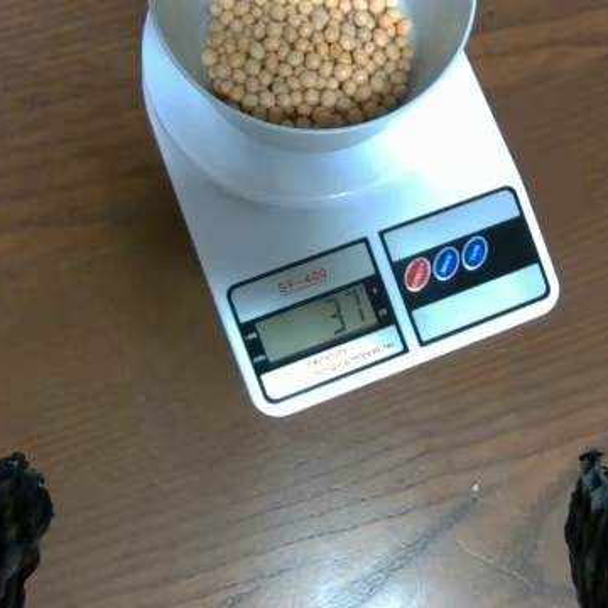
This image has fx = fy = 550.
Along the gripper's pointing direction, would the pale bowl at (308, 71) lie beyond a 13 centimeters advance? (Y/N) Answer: Y.
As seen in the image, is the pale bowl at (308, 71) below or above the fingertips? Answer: The pale bowl at (308, 71) appears above the fingertips in the image.
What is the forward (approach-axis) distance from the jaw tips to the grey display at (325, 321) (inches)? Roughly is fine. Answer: Roughly 6 inches ahead of the tips.
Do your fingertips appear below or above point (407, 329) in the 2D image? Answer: The fingertips appear below point (407, 329) in the 2D image.
